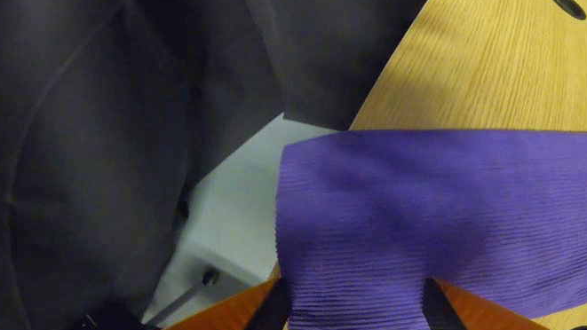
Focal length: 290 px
1. depth of the spot at (x=571, y=25)
Report lengths in meters. Leave out the unit.
0.151
2. depth of the spot at (x=306, y=191)
Report lengths in meters. Leave out the unit.
0.151
3. depth of the spot at (x=297, y=286)
Report lengths in meters. Leave out the unit.
0.139
4. depth of the spot at (x=262, y=231)
Report lengths in meters. Leave out the unit.
0.825
